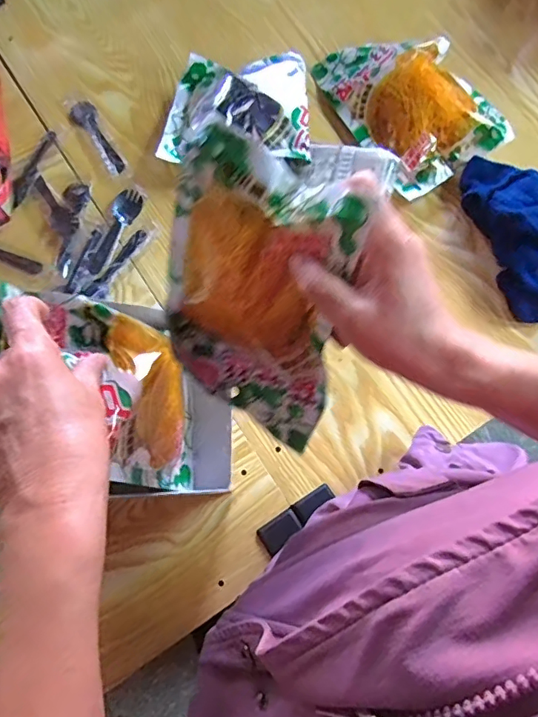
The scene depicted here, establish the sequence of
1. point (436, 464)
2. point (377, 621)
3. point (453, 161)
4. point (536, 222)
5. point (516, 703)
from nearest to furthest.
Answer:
point (516, 703), point (377, 621), point (436, 464), point (536, 222), point (453, 161)

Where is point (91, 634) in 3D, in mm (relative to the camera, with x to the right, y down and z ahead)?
(-90, 139, 261)

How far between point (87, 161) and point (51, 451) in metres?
0.45

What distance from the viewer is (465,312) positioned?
1.888 ft

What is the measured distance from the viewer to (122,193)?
595 mm

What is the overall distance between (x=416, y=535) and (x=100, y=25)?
732 mm

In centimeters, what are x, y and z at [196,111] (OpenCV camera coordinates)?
(-8.4, -28.8, 60.2)

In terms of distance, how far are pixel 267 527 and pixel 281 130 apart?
421mm

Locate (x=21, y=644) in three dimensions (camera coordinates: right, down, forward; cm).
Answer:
(-11.5, 13.2, 24.0)

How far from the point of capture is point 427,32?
67.8 cm

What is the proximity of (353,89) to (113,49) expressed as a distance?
309 mm

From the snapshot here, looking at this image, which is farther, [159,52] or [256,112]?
[159,52]

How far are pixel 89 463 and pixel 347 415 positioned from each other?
315 millimetres

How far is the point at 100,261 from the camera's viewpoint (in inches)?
22.56

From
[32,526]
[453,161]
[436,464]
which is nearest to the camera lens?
[32,526]

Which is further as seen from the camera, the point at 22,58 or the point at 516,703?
the point at 22,58

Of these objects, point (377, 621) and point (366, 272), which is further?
point (366, 272)

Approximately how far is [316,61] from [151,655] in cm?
70.7

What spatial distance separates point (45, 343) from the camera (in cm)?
29.6

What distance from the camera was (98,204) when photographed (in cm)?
59.4

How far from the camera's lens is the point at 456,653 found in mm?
151

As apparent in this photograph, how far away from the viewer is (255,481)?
20.50 inches

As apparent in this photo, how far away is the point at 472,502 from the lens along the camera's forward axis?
23.5cm
